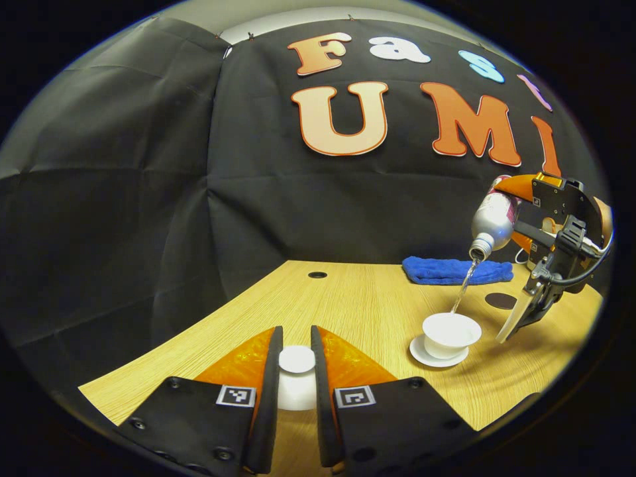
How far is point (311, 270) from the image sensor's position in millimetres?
649

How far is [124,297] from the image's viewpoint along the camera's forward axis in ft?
1.07

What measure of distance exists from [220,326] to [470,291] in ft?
1.84

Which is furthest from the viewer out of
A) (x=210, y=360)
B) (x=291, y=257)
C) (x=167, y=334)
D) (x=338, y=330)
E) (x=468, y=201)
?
(x=291, y=257)

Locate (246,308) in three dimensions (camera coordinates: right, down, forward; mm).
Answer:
(-135, 153, 369)

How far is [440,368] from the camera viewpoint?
190 mm

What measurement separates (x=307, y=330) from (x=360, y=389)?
266mm

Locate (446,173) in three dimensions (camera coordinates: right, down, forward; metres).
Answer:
(0.402, -0.224, 0.542)

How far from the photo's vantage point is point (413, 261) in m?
0.62

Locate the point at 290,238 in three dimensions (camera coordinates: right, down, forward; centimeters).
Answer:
(-9.3, -0.1, 71.7)

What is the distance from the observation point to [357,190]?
641 mm

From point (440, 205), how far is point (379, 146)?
0.921 ft

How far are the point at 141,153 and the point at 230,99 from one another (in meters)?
0.44

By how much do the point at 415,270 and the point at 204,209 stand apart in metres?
0.69

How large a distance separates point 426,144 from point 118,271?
3.008 ft

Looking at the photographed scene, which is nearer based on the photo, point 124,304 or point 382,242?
point 124,304

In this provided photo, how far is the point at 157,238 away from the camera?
1.441ft

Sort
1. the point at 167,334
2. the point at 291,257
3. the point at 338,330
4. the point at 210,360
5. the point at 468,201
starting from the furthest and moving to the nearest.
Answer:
the point at 291,257 → the point at 468,201 → the point at 167,334 → the point at 338,330 → the point at 210,360

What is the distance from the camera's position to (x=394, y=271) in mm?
621

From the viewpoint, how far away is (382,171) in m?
0.60

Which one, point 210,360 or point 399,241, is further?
point 399,241

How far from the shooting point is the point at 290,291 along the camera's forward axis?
1.580 feet
